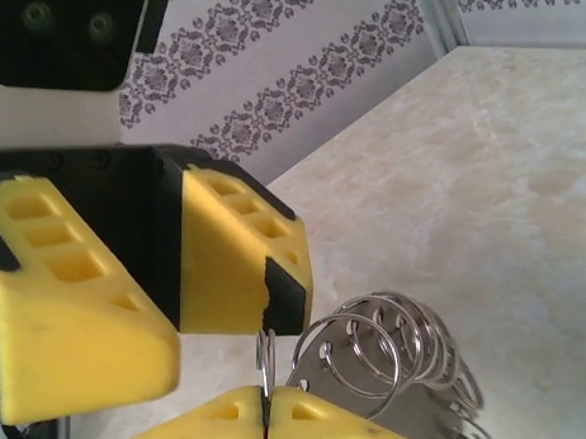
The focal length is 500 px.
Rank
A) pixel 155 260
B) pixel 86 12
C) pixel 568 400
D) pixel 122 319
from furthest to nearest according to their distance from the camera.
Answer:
pixel 568 400, pixel 155 260, pixel 86 12, pixel 122 319

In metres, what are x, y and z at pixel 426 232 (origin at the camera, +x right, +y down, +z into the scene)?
(0.124, 0.013, 0.470)

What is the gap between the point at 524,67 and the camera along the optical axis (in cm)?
61.9

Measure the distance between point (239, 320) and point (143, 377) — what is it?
5.2cm

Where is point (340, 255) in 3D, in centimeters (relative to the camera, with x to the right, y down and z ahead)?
(4.7, 3.7, 50.7)

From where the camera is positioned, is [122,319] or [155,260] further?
[155,260]

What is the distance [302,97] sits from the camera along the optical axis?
2.493ft

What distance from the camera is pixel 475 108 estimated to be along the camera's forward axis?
0.60 meters

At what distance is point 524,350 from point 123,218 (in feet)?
0.91

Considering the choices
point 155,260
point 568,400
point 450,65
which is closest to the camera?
point 155,260

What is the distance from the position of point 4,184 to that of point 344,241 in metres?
0.42

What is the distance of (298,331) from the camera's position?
131mm

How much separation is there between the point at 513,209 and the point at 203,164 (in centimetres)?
34.9

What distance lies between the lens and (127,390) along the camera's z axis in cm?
9.8

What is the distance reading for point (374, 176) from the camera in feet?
1.95

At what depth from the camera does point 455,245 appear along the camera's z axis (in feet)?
1.44

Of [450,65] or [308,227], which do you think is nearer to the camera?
[308,227]

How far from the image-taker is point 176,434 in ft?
0.23

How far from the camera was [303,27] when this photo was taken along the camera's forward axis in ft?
2.38

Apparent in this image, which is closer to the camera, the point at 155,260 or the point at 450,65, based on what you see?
the point at 155,260

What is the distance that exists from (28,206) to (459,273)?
35.8 centimetres

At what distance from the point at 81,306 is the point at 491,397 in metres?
0.29

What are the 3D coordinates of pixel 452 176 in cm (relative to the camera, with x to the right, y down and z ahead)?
(16.2, -4.3, 51.9)
